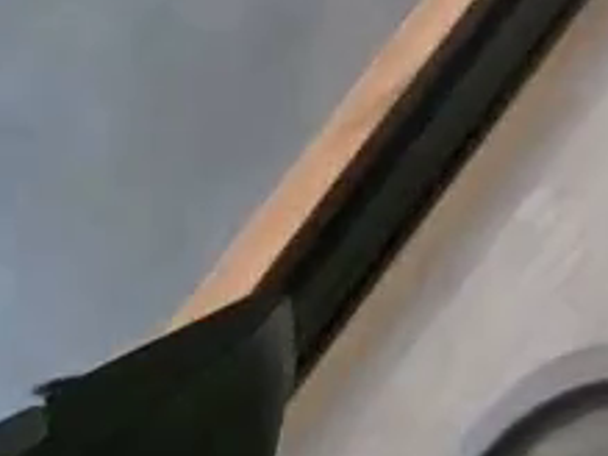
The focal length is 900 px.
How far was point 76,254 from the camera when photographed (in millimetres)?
1065

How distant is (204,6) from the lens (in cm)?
106.3

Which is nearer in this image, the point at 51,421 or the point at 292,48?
the point at 51,421

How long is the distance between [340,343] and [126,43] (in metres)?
0.909

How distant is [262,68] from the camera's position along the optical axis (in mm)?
1006

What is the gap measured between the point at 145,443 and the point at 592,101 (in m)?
0.187

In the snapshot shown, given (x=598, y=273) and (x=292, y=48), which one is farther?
(x=292, y=48)

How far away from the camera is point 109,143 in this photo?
108.0 cm

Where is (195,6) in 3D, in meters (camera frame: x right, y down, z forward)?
(-0.117, -0.253, 1.067)

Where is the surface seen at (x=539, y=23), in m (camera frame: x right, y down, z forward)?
(0.065, -0.056, 0.239)

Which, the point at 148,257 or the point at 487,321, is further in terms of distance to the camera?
the point at 148,257

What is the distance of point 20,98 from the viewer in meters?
1.155

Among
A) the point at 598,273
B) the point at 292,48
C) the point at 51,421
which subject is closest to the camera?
the point at 51,421

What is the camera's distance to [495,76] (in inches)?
9.51

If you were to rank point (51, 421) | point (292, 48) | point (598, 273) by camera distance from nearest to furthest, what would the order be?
point (51, 421), point (598, 273), point (292, 48)

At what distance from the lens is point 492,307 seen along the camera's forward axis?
0.768 ft

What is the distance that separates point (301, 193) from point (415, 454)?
0.075m

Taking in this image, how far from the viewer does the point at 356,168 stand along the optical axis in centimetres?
24.5

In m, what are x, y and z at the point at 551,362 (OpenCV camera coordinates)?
(0.063, 0.035, 0.224)

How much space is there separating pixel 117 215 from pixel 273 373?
96.8 cm

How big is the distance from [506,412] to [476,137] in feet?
0.247

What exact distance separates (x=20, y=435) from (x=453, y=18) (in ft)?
0.615

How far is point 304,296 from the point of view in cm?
24.3
